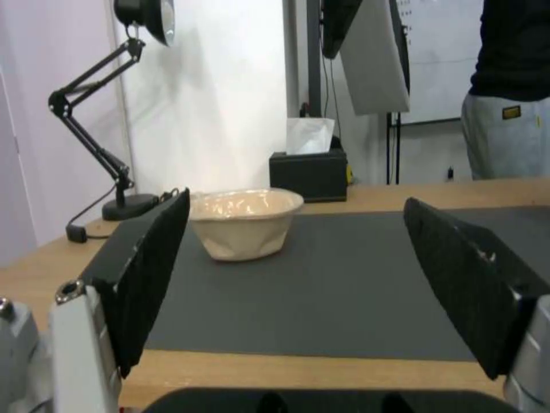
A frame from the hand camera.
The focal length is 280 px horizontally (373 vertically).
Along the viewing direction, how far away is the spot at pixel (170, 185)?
Roughly 94.0 cm
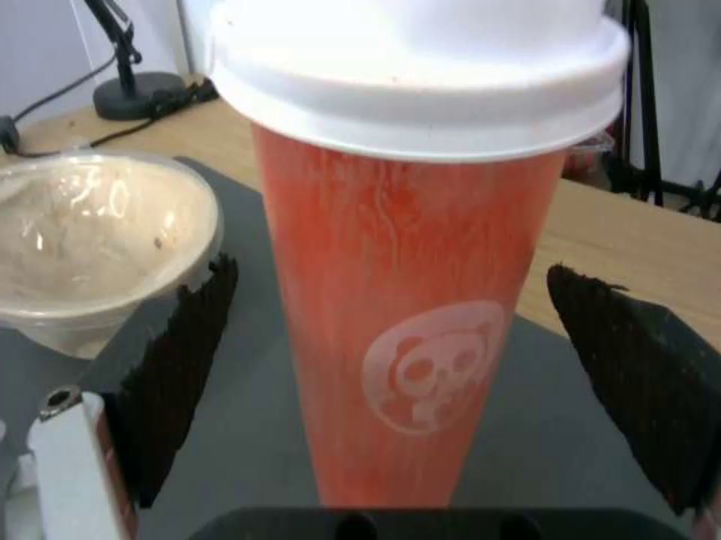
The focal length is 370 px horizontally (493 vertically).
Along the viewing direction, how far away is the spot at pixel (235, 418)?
Roughly 22.8 cm
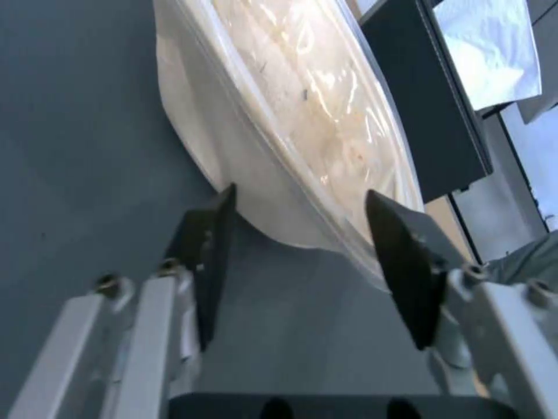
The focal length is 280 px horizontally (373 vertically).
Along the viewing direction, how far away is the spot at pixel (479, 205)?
Roughly 242.9 cm
